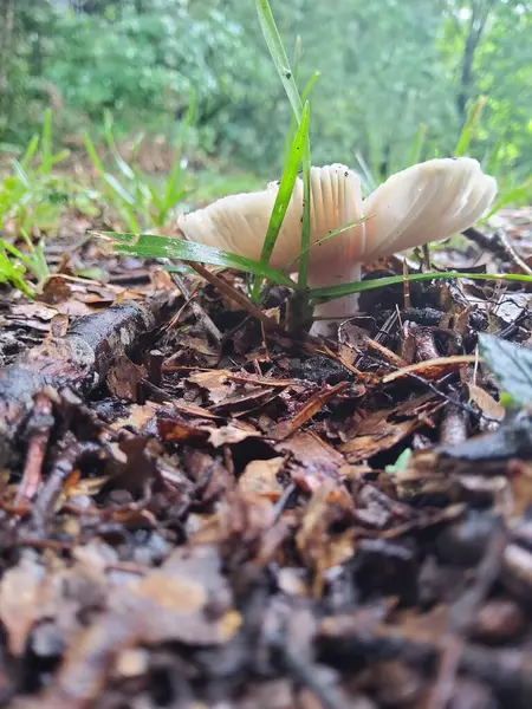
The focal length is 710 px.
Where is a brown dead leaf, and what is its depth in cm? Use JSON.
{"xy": [389, 428], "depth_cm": 14.4}
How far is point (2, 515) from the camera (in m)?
0.117
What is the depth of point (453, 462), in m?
0.118
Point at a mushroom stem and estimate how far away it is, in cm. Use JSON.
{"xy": [338, 303], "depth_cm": 19.9}
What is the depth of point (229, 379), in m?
0.163
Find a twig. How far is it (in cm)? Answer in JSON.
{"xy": [36, 448], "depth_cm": 12.7}
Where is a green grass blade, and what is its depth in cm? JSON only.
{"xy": [188, 253], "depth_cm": 16.8}
